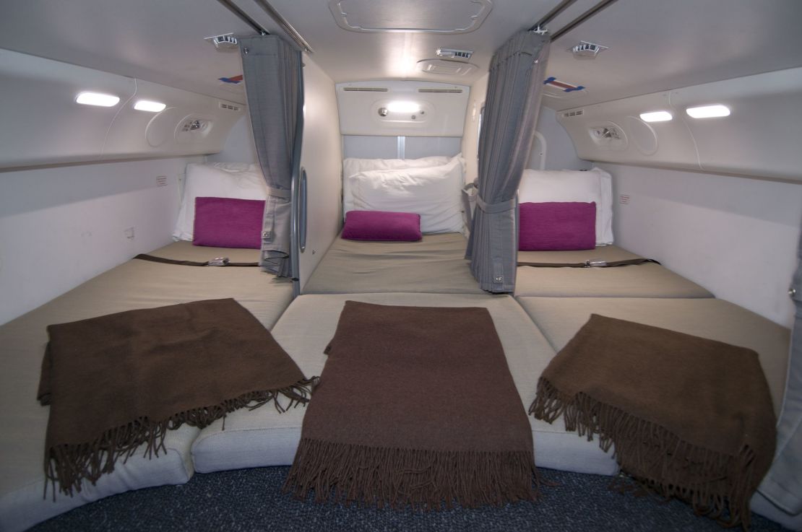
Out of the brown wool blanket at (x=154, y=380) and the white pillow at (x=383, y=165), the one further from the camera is the white pillow.
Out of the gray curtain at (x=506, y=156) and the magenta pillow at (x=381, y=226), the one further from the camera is the magenta pillow.
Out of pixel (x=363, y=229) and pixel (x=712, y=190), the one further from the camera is pixel (x=363, y=229).
